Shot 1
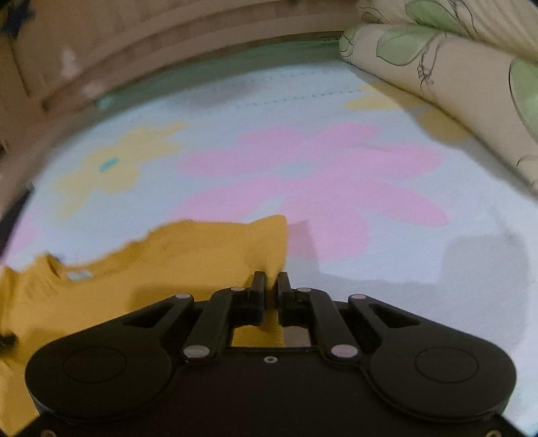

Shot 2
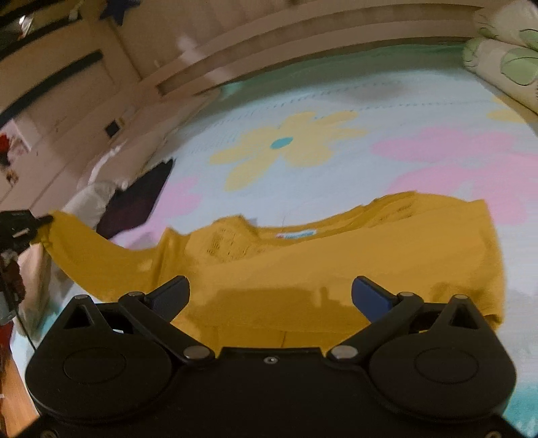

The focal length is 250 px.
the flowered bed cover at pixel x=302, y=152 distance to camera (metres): 0.431
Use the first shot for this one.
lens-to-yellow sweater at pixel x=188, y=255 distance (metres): 0.184
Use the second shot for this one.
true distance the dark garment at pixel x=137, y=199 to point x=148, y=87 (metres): 0.811
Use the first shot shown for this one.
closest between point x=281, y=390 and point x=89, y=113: point x=281, y=390
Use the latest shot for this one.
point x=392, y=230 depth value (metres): 0.240
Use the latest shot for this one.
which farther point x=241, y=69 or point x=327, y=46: point x=241, y=69
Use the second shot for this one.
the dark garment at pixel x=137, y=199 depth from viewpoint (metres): 0.558
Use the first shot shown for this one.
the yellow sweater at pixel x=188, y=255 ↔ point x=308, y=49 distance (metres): 0.730
